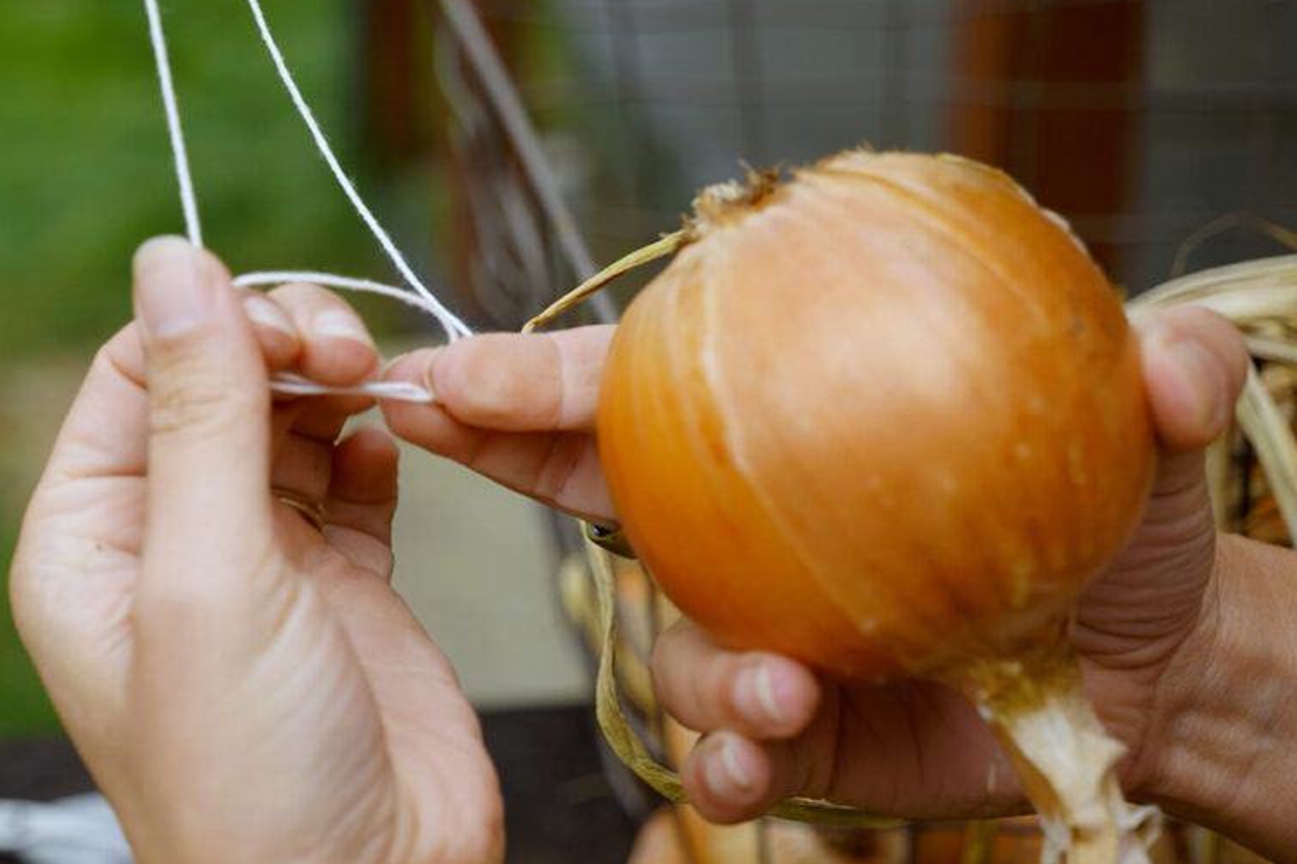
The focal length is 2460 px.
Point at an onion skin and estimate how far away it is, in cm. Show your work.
Pixel: (874, 419)
Opposite edges: (600, 444), (1140, 396)
Size in the image = √((1140 - 600)² + (444 - 396)²) = 542 px
Real size ≈ 9.5 cm
Depth = focal length × real size / size in the image = 2460 × 9.5 / 542 = 43.1 cm
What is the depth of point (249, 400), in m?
0.468
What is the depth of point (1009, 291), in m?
0.426
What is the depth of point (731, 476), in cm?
42.9
